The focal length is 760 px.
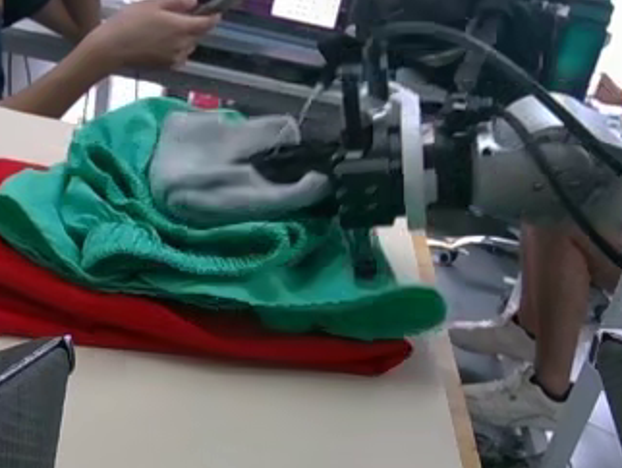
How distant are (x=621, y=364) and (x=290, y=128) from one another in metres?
0.33

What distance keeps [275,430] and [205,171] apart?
0.16m

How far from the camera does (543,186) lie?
36.8cm

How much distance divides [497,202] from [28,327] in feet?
0.74

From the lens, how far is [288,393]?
32.5 centimetres

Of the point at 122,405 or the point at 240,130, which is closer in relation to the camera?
the point at 122,405

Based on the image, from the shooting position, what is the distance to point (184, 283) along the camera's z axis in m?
0.35

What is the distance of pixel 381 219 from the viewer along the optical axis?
38.5 centimetres

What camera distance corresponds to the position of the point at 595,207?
37.0 centimetres

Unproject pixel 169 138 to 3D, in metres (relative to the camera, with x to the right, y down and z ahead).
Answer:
(-0.082, -0.054, 0.435)

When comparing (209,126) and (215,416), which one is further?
(209,126)

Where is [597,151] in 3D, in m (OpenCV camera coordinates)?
(0.126, -0.036, 0.351)

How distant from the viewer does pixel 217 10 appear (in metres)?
1.02

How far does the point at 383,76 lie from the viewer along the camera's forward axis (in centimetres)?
39.9

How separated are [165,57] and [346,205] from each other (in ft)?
2.09

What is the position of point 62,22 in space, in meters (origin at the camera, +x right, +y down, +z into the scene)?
(-0.372, -0.315, 1.135)

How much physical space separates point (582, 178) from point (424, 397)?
0.12 meters

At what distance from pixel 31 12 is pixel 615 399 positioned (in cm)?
113.9

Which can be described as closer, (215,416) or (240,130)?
(215,416)

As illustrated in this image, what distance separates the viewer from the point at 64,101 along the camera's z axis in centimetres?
91.3

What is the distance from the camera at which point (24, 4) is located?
1.07 metres
